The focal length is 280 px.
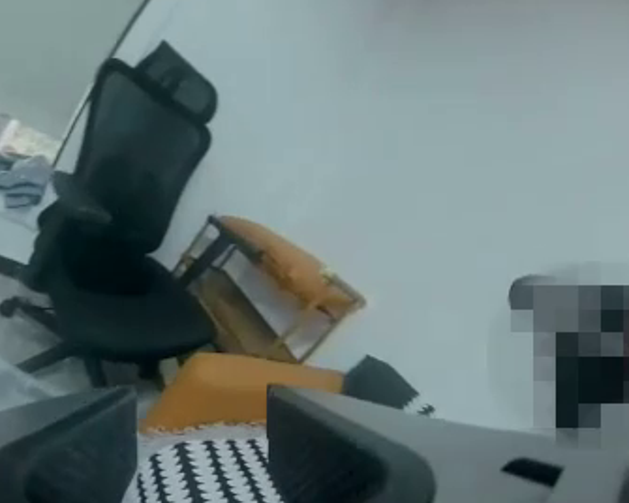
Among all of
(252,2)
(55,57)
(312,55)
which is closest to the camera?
(55,57)

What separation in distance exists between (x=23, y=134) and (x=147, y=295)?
3.360 ft

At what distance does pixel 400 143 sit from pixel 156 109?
107.7 centimetres

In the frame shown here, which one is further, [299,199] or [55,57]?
[299,199]

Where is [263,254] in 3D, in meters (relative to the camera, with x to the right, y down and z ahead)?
(-0.173, 0.010, 0.992)

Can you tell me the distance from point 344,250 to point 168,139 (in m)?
0.876

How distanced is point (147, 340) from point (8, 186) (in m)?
0.887

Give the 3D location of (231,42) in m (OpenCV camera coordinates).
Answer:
(-0.298, -0.940, 1.066)

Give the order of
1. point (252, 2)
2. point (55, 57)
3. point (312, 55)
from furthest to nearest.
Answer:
point (312, 55)
point (252, 2)
point (55, 57)

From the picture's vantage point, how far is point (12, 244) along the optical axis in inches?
29.90

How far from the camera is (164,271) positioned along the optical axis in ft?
3.243

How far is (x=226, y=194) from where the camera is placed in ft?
4.474

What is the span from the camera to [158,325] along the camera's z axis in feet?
2.277

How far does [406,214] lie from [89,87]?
4.947 feet

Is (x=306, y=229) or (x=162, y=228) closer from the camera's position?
(x=162, y=228)

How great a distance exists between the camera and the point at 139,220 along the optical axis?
2.994 ft

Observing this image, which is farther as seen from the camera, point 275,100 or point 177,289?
point 275,100

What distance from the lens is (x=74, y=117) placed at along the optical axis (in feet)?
2.974

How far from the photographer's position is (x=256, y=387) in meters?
0.625

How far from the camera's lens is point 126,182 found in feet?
2.655

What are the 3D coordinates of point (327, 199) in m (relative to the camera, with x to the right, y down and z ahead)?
(0.071, -0.259, 1.476)

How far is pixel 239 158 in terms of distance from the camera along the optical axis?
4.363 ft

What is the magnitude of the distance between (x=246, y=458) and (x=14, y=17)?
182.9 centimetres
